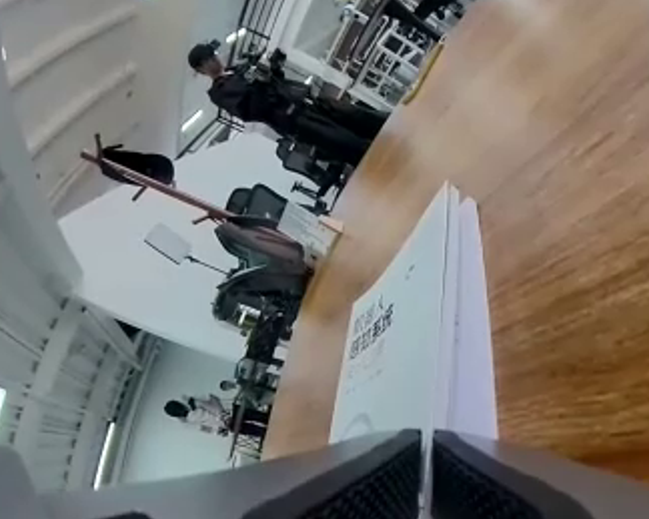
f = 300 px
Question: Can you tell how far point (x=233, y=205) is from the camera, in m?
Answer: approximately 2.55 m

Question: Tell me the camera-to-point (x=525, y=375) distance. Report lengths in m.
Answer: approximately 0.10 m

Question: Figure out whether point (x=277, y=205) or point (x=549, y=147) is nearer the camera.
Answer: point (x=549, y=147)

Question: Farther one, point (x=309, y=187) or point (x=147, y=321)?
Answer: point (x=309, y=187)

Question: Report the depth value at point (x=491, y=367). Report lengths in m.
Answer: approximately 0.12 m

